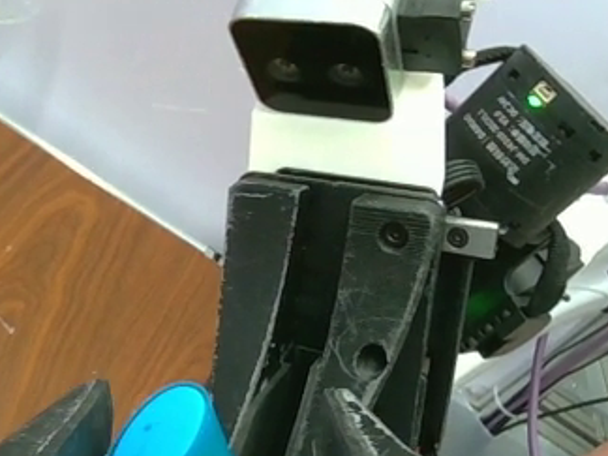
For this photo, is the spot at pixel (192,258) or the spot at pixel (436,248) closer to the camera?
The spot at pixel (436,248)
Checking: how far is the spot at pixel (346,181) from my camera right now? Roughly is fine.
0.21 m
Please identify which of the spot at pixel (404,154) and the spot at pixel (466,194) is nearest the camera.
The spot at pixel (404,154)
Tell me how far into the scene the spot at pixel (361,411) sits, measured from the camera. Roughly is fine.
0.12 m
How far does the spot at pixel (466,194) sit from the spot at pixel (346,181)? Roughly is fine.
0.07 m
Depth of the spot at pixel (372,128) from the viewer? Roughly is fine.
0.21 m
